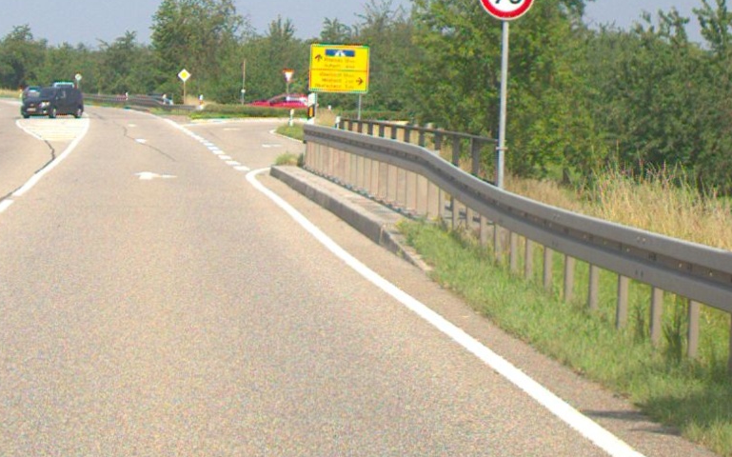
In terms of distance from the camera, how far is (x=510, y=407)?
16333 mm

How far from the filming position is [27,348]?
19643 millimetres

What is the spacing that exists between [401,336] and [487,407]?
455cm

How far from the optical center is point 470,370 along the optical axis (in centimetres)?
1859

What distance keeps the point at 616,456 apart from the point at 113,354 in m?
5.73

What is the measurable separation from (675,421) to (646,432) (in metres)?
0.54

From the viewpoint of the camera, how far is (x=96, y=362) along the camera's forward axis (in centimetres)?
1889

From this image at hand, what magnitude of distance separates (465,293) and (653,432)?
10.6 metres

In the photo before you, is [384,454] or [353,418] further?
[353,418]

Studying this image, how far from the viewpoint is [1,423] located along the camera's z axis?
15223 millimetres

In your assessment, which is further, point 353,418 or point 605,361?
point 605,361

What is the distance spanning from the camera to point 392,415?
15.9 m

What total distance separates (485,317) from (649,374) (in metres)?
5.54

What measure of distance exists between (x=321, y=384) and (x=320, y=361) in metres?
1.49

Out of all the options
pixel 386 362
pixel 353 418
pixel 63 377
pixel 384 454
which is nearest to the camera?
pixel 384 454

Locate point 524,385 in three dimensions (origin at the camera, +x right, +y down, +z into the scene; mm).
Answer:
(851, 834, 17664)

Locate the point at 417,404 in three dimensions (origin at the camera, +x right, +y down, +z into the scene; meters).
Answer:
(0.26, 0.88, 16.48)

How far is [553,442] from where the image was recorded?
14.6 metres

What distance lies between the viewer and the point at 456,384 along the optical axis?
17703mm

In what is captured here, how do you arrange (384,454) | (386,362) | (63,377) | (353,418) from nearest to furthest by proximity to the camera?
1. (384,454)
2. (353,418)
3. (63,377)
4. (386,362)

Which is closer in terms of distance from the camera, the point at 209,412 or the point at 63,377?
the point at 209,412

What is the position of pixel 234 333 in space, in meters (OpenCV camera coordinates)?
(-0.85, 0.68, 21.16)

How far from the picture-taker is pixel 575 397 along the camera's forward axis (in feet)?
55.6
